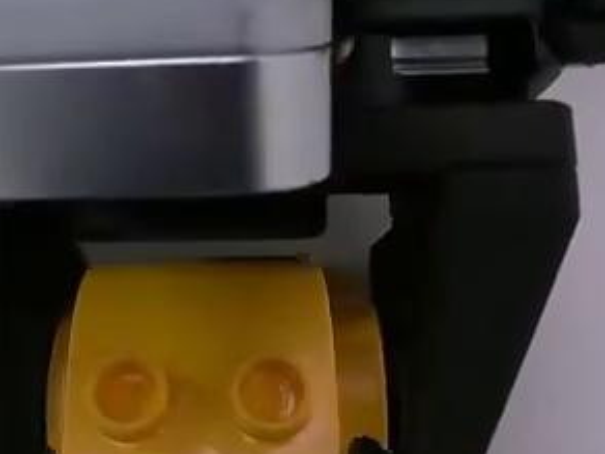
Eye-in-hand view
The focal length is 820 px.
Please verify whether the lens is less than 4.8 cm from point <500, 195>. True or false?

False

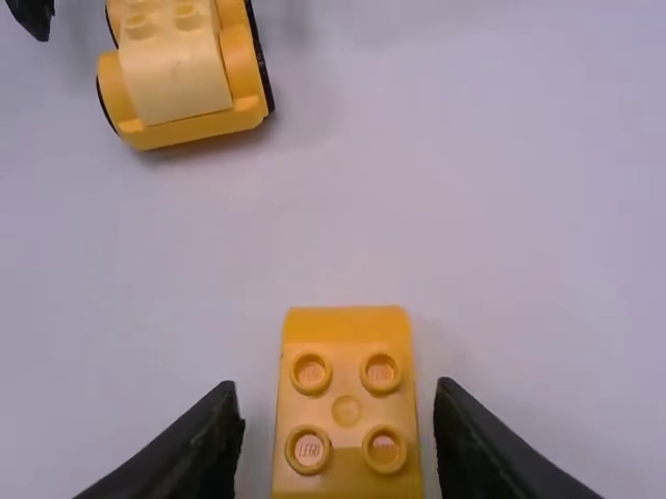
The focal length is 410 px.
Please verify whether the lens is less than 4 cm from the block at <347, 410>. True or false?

False

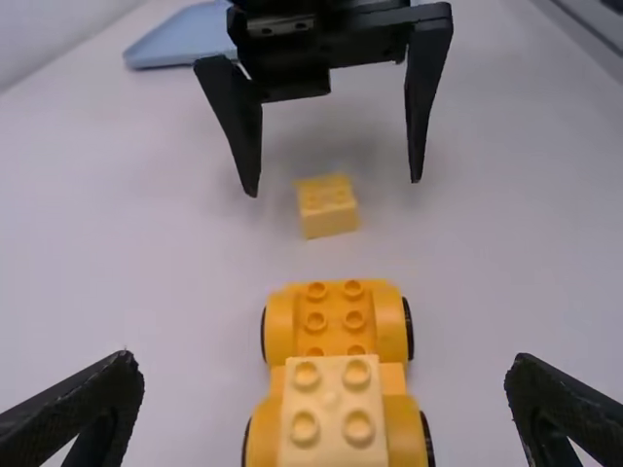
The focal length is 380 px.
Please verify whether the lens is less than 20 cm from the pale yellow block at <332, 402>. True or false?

True

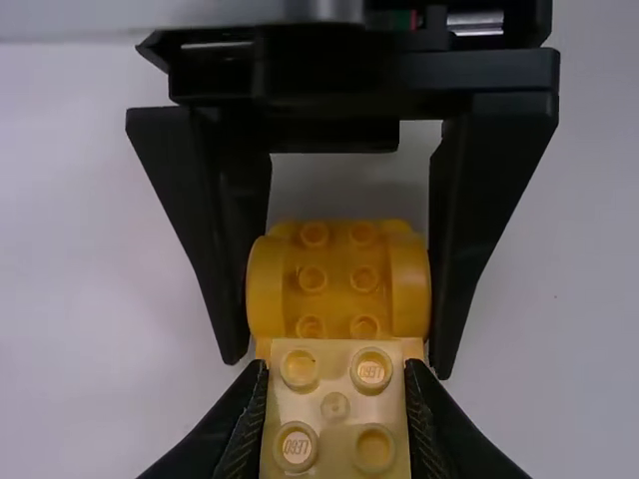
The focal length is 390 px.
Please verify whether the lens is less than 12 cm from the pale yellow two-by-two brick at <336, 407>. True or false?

True

